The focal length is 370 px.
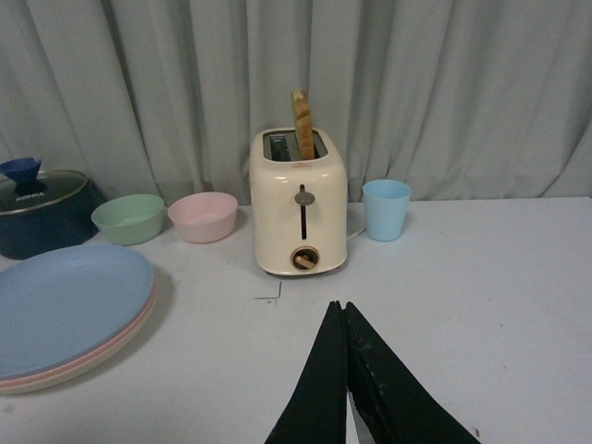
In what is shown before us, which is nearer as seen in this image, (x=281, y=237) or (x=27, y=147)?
(x=281, y=237)

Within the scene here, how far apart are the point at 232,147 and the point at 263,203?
0.220 metres

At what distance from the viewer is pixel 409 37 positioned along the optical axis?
0.552m

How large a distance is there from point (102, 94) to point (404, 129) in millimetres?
511

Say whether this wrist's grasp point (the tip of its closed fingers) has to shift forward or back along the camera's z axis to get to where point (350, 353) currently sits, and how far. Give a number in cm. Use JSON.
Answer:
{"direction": "back", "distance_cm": 2.2}

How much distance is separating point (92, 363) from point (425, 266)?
0.453 m

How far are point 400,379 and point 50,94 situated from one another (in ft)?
2.399

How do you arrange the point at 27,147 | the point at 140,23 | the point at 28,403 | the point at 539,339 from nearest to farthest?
the point at 28,403 < the point at 539,339 < the point at 140,23 < the point at 27,147

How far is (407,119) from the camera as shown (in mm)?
628

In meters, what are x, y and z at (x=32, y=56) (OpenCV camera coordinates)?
(-0.414, -0.266, 0.573)

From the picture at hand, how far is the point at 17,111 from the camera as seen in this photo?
24.57 inches

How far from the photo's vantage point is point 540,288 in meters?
0.506

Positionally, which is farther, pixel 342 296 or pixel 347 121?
pixel 347 121

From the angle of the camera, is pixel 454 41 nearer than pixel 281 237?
No

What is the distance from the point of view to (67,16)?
53.5 cm

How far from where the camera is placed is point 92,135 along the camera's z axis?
25.25 inches

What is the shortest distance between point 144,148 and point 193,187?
4.39 inches

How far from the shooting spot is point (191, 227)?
60.0cm

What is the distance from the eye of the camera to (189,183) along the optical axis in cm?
70.6

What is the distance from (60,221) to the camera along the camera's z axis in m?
0.594

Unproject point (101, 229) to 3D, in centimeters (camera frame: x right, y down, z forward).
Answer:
(-32.7, 0.6, 61.3)

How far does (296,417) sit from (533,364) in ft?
1.444

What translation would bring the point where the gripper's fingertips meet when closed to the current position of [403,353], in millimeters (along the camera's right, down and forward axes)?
(114, 122, 316)

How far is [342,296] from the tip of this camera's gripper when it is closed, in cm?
40.8

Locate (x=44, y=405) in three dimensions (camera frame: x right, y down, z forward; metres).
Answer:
(-0.256, 0.183, 0.371)

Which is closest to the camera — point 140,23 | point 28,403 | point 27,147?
point 28,403

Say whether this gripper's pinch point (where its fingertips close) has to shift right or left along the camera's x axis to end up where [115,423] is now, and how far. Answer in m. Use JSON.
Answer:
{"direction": "left", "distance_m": 0.182}
